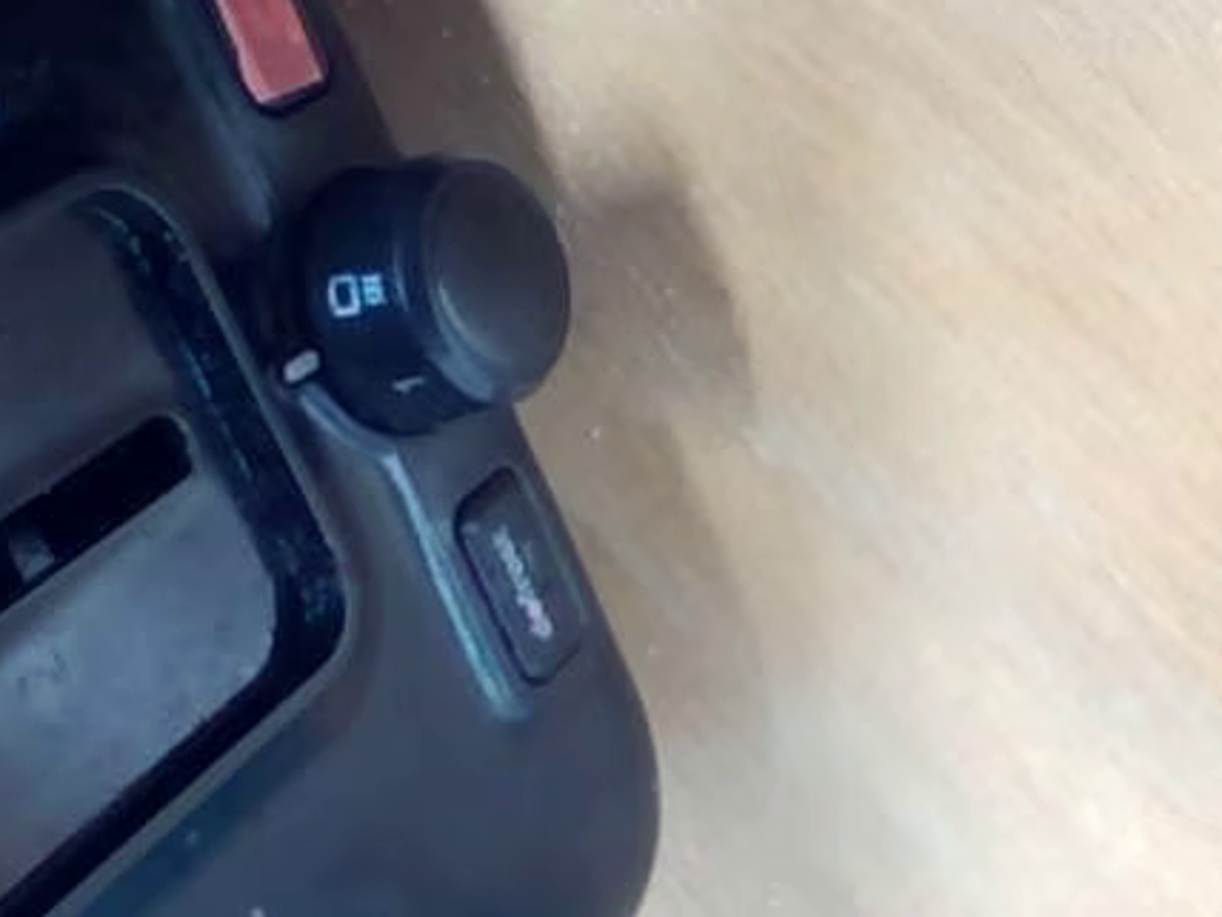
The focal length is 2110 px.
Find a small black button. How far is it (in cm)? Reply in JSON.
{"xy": [523, 569], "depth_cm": 31.0}
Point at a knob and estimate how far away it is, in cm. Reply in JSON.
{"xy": [432, 261], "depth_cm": 27.5}
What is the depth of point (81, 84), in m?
0.26
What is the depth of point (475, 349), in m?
0.28
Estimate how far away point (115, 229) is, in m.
0.26
